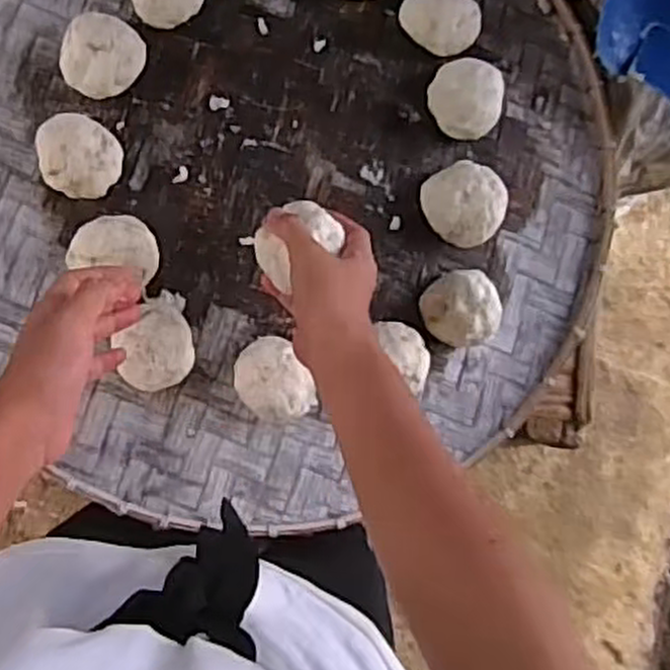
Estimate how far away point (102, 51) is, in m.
0.745
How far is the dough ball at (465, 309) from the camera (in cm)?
76.3
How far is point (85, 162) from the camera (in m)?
0.721
